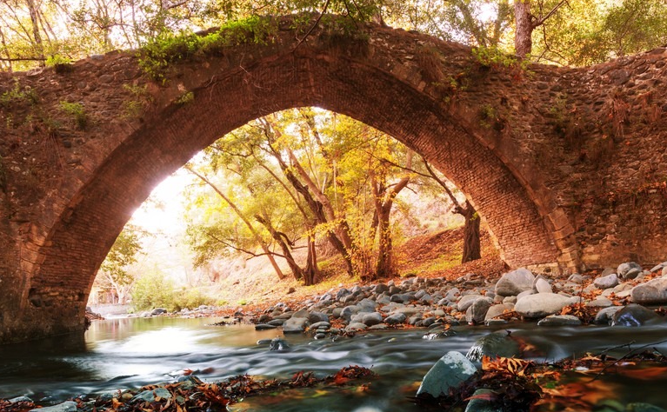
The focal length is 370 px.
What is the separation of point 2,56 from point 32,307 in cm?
794

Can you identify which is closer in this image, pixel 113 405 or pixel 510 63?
pixel 113 405

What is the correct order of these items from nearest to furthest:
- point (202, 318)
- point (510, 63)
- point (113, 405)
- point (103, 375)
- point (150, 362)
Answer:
point (113, 405) → point (103, 375) → point (150, 362) → point (510, 63) → point (202, 318)

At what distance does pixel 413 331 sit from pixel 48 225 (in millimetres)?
5982

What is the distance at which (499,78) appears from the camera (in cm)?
773

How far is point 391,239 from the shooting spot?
11.0 m

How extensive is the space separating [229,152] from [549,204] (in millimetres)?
9963

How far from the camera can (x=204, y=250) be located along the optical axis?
15257 millimetres

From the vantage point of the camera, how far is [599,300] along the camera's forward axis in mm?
4163

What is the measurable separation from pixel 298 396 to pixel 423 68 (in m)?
6.69

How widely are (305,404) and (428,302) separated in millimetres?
4600

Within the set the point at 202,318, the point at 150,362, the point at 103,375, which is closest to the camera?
the point at 103,375

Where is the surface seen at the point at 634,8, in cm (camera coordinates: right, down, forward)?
(801, -525, 1017)

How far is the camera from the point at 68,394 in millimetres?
2686

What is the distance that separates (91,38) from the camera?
962cm

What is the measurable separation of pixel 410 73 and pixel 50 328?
26.6 ft

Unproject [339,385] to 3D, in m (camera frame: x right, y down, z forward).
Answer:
(0.04, 1.21, 2.43)

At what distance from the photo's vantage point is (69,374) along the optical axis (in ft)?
11.6

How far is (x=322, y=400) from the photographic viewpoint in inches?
84.2

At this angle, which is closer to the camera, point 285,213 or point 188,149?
point 188,149

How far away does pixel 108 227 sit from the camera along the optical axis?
24.3ft

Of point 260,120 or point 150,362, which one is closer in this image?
point 150,362

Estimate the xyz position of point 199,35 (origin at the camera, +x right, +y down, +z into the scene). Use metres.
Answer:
(-2.55, -3.24, 7.04)
